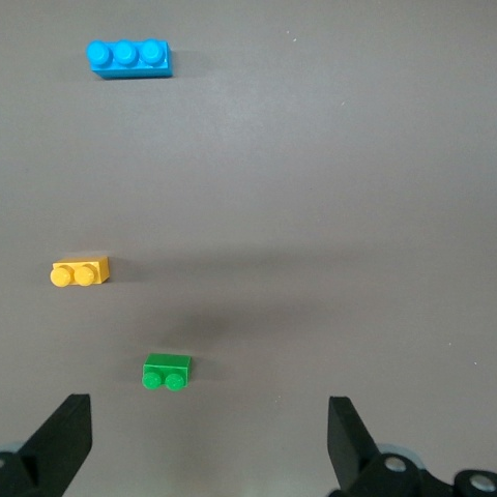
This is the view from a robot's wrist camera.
Determine if the end effector, advanced 0.2m along its pointing direction, would still be short of the yellow block at column 69, row 271. -> Yes.
Tell me whether the yellow block at column 69, row 271 is above or below the gripper axis in the wrist view, and how far. Report lengths in metres. -> 0.006m up.
What left-right shift would put the TCP in line with the yellow block at column 69, row 271? Report lengths in metres. -> 0.210m left.
